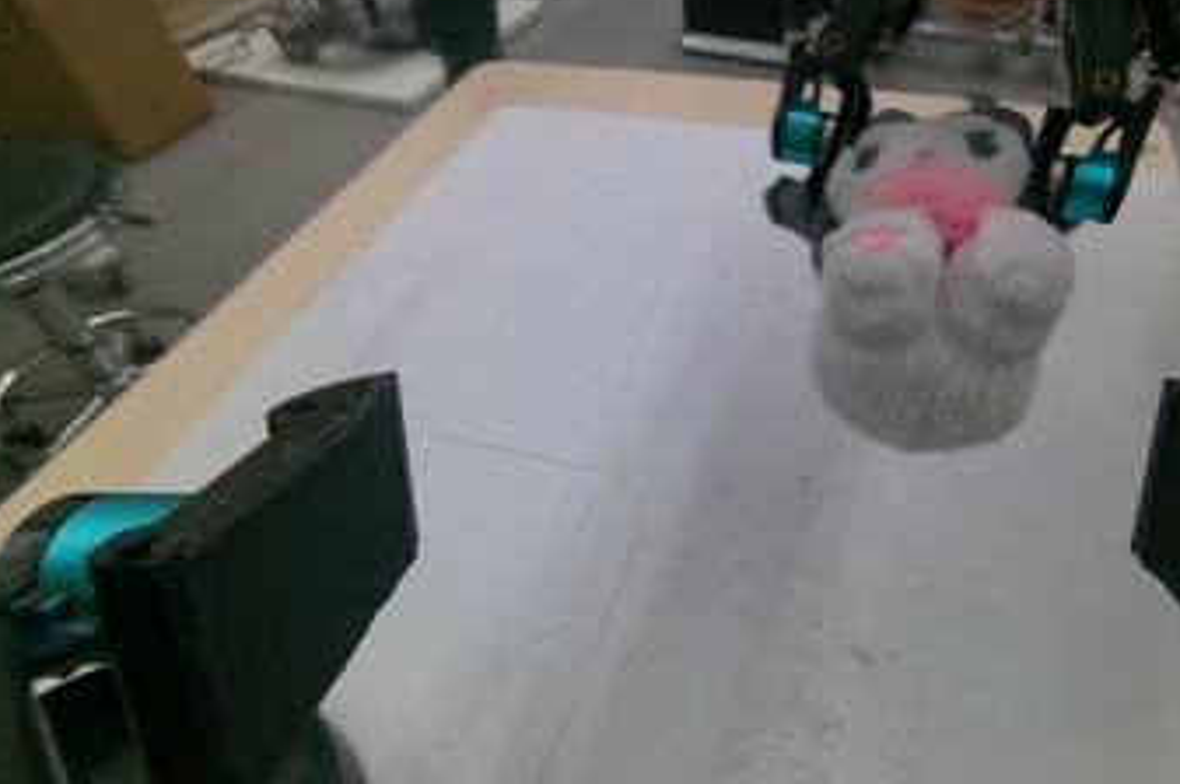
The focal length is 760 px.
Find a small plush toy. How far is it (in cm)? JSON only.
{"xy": [947, 267], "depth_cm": 14.5}
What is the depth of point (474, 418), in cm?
38.0
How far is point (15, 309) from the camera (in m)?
1.52
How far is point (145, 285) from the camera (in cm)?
161.1
